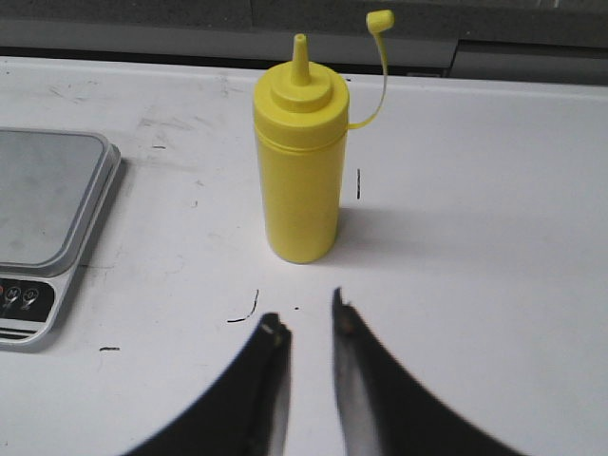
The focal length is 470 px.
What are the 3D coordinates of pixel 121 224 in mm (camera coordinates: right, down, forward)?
(-163, 7, 426)

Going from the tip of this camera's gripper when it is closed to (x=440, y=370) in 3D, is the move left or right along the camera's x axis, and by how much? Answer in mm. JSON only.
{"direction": "right", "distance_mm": 101}

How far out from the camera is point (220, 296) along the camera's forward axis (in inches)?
15.21

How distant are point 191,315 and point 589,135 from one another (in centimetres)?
43.5

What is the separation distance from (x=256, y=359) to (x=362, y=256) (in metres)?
0.33

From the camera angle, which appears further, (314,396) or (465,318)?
(465,318)

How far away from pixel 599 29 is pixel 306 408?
45.6 cm

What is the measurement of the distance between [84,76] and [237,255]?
0.999ft

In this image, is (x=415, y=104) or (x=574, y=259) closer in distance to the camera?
(x=574, y=259)

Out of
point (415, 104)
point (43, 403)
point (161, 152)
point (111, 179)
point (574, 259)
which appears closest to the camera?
point (43, 403)

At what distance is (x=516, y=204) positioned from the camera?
43.9 cm

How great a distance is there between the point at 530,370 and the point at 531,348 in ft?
0.06

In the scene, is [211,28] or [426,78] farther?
[426,78]

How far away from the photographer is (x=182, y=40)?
536 millimetres

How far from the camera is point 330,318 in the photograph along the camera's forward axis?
376 millimetres

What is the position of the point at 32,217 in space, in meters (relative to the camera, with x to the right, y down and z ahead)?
(-0.222, 0.000, 0.390)

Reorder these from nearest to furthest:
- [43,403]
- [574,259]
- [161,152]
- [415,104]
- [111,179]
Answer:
[43,403], [574,259], [111,179], [161,152], [415,104]

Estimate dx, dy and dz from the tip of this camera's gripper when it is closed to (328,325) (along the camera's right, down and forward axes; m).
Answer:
(0.019, 0.054, 0.256)

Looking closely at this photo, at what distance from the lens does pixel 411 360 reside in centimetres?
35.6

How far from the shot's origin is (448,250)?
0.41m

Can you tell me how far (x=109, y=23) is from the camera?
51.1 centimetres

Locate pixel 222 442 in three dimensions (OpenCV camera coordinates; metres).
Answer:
(-0.011, 0.030, 0.063)

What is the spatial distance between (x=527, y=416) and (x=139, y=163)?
1.306 feet

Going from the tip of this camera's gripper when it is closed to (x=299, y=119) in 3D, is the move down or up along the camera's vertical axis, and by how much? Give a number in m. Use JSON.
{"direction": "up", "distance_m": 0.089}

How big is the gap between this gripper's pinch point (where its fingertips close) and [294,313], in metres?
0.27

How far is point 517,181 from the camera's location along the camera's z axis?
0.46 m

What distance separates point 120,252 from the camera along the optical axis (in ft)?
1.34
